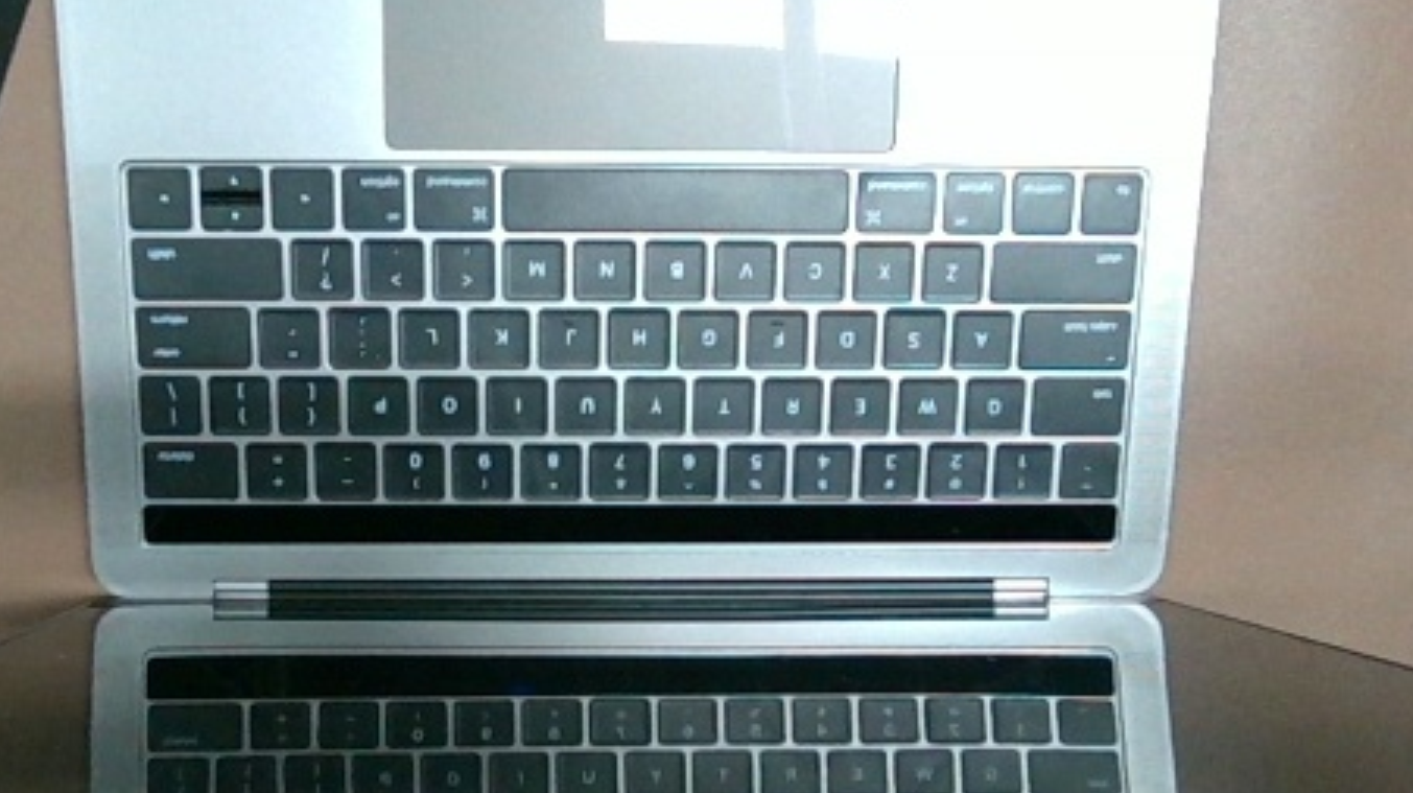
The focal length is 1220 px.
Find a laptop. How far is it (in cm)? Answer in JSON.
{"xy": [637, 224], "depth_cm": 32.4}
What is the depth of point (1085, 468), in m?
0.34
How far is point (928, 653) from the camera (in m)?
0.30
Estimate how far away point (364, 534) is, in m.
0.34
